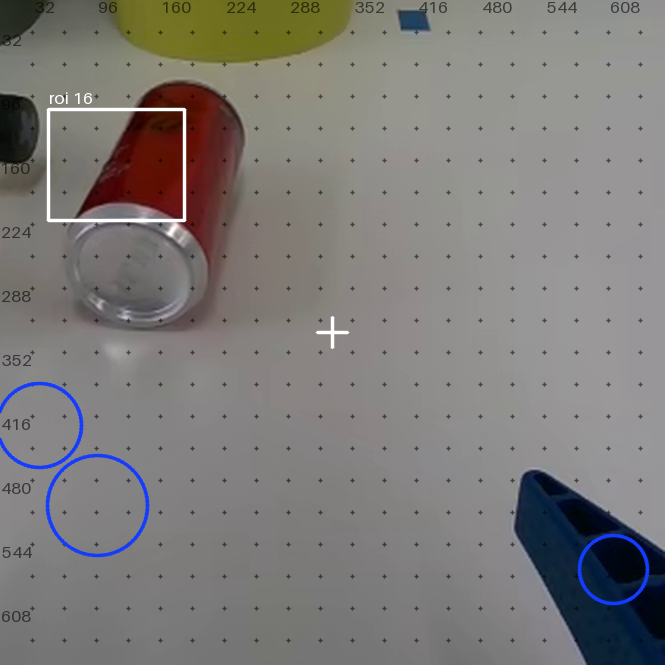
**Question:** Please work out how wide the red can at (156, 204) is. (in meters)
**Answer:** 0.051 meters

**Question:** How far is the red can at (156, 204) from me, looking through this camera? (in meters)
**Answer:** 0.275 meters

